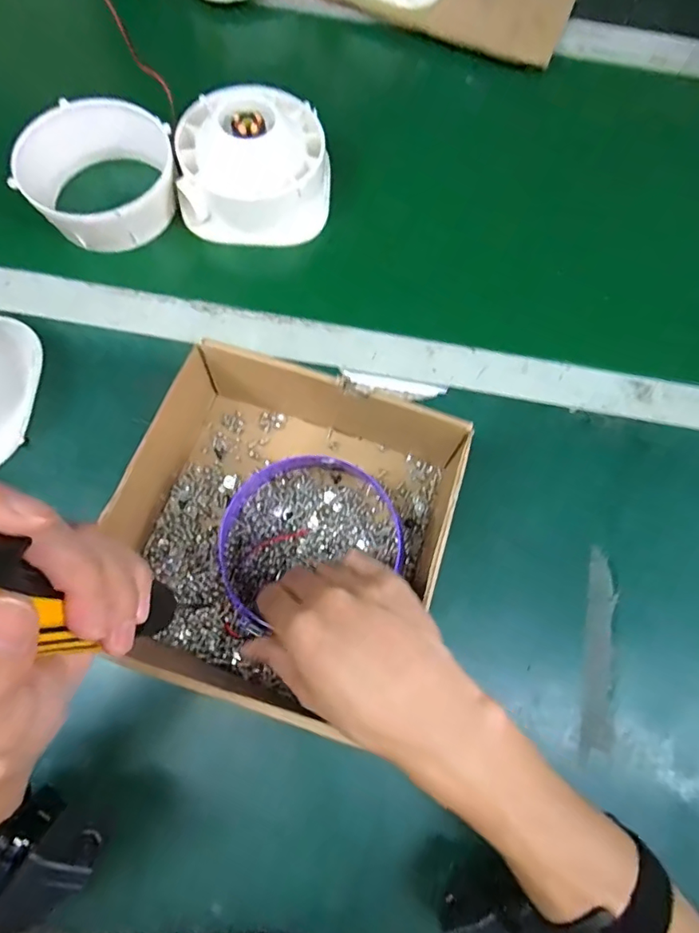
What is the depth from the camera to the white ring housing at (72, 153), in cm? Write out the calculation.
Edges: (8, 176), (174, 176)
Physical size parallel to the image plane ≈ 14.6 cm
Size in the image = 174 - 8 = 166 px
Focal length ≈ 510 px
Distance from the camera = focal length * physical size / size in the image = 510 * 14.6 / 166 = 44.9 cm
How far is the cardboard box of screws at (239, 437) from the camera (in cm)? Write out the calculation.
Edges: (328, 375), (215, 698)
Physical size parallel to the image plane ≈ 23.2 cm
Size in the image = sqrt((328 - 215)^2 + (698 - 375)^2) = 342 px
Distance from the camera = focal length * physical size / size in the image = 510 * 23.2 / 342 = 34.6 cm
